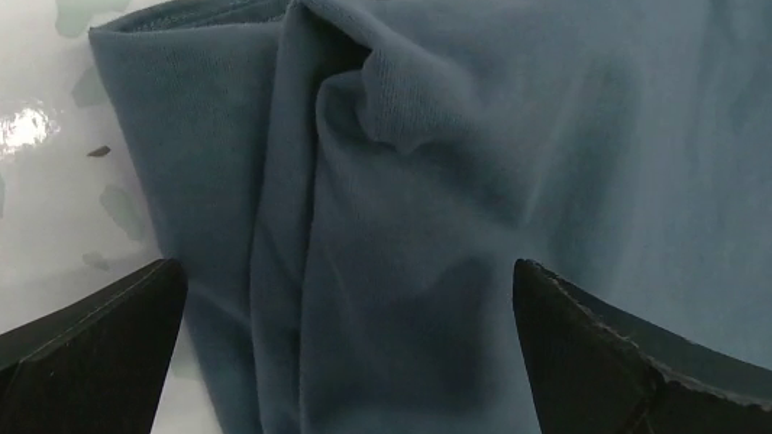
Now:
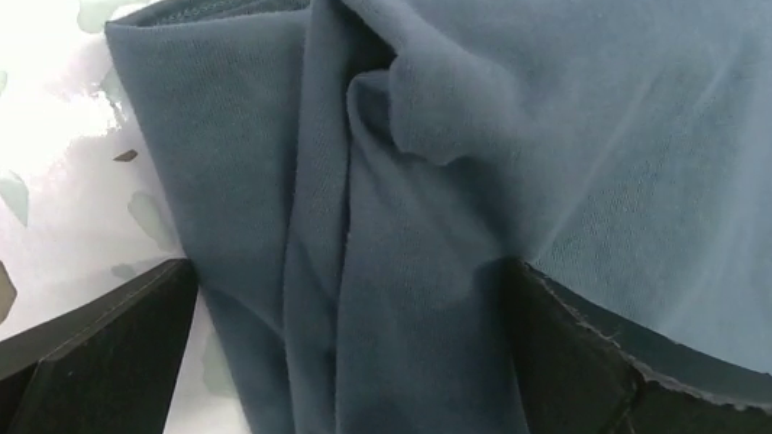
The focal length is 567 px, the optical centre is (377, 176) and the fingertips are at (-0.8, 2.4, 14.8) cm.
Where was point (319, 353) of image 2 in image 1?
[284, 334]
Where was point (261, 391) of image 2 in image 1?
[225, 370]
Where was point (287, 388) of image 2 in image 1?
[252, 369]
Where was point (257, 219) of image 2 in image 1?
[225, 209]
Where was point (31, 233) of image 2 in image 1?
[5, 224]
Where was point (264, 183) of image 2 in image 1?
[232, 176]
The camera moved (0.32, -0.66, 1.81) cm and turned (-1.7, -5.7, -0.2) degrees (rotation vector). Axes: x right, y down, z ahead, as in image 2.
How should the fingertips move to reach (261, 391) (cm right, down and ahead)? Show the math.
Match in image 1: (225, 370)
Lens distortion: small
Without the rotation = (225, 370) rotated by (1.7, 5.7, 0.2) degrees = (285, 347)
Parallax in y = 347 - 391 = -44 px
Pixels from centre = 347 - 176 = 171 px
Depth = (focal length * move down - pixels from centre * move ahead) / parallax = (567 * (-0.66) - 171 * 1.81) / (-44) = (-374.22 - 309.51) / (-44) = -683.73 / (-44) = 15.5 cm
Right of the camera = (x - centre x) * depth / focal length = (261 - 377) * 15.5 / 567 = -3.2 cm
Down from the camera = (y - centre y) * depth / focal length = (391 - 176) * 15.5 / 567 = 5.9 cm
From the fingertips = (right, down, depth) - fingertips = (-3.2, 5.9, 15.5) - (-0.8, 2.4, 14.8) = (-2.4, 3.5, 0.7) cm
If I closed now, would that point be between the fingertips? no
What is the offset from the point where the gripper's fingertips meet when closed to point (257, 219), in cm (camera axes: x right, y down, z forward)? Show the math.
Match in image 1: (225, 209)
Lens distortion: small
Without the rotation = (225, 209) rotated by (1.7, 5.7, 0.2) degrees = (284, 191)
Parallax in y = 191 - 219 = -28 px
Pixels from centre = 191 - 176 = 15 px
Depth = (focal length * move down - pixels from centre * move ahead) / parallax = (567 * (-0.66) - 15 * 1.81) / (-28) = (-374.22 - 27.15) / (-28) = -401.37 / (-28) = 14.3 cm
Right of the camera = (x - centre x) * depth / focal length = (257 - 377) * 14.3 / 567 = -3.0 cm
Down from the camera = (y - centre y) * depth / focal length = (219 - 176) * 14.3 / 567 = 1.1 cm
From the fingertips = (right, down, depth) - fingertips = (-3.0, 1.1, 14.3) - (-0.8, 2.4, 14.8) = (-2.2, -1.3, -0.5) cm
If I closed now, would that point be between the fingertips? maybe
